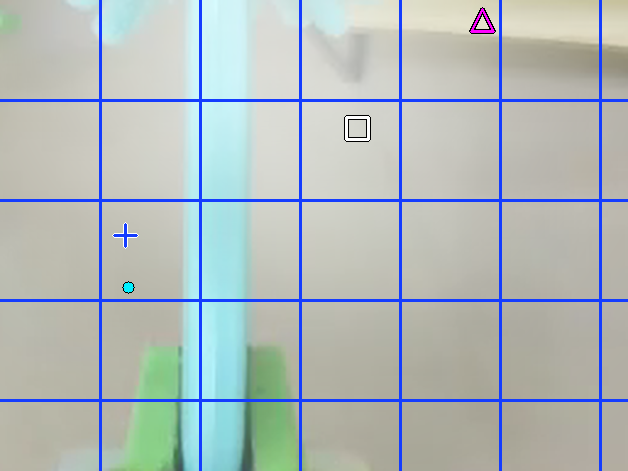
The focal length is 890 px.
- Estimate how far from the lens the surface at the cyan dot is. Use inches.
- 27.2 in
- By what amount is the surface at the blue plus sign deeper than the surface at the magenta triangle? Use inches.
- 9.2 in
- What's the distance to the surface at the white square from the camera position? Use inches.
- 25.0 in
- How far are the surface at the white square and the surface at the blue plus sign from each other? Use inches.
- 8.0 in
